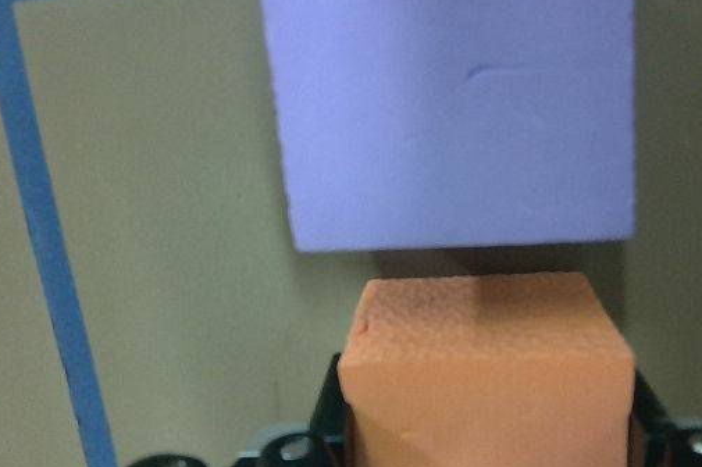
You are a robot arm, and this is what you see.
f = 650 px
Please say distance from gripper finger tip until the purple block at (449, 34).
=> 88 mm from the fingertips.
